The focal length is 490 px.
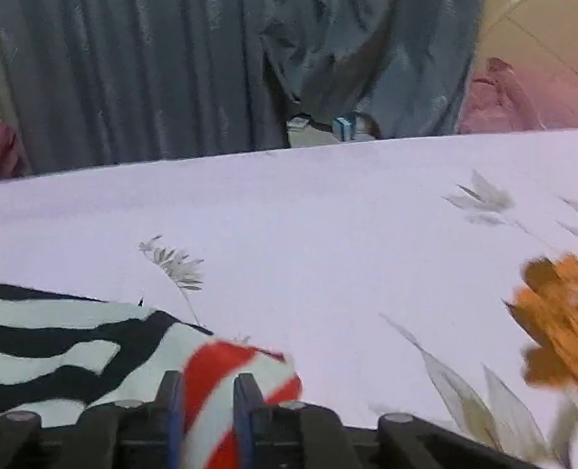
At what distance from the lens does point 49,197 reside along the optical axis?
38.0 cm

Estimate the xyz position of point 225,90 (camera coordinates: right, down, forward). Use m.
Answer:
(-0.175, -0.416, 1.372)

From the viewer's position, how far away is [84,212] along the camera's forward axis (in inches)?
13.94

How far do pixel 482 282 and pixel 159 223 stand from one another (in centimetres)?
21.8

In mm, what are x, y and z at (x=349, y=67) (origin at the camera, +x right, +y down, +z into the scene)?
(166, -434, 1227)

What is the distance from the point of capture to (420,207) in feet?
1.126

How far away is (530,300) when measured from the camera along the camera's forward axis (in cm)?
26.4

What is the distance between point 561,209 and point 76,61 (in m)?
1.343

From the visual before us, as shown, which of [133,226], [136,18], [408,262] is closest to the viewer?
[408,262]

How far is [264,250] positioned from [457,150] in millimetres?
210

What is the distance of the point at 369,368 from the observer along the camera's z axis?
233mm

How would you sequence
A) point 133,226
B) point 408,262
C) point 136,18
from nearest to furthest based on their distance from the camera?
1. point 408,262
2. point 133,226
3. point 136,18

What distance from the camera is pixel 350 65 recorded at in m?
1.224

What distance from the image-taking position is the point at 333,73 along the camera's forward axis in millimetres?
1244

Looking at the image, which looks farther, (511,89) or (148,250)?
(511,89)

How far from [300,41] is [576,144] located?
100.8 centimetres

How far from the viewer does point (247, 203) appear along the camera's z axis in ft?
1.160

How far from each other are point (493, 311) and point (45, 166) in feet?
4.887

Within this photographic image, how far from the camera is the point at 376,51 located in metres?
1.229

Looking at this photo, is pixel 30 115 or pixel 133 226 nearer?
pixel 133 226

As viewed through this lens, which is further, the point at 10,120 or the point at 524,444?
the point at 10,120

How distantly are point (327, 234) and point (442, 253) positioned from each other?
0.248 ft

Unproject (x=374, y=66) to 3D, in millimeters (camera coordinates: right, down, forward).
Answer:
(241, -455, 1274)
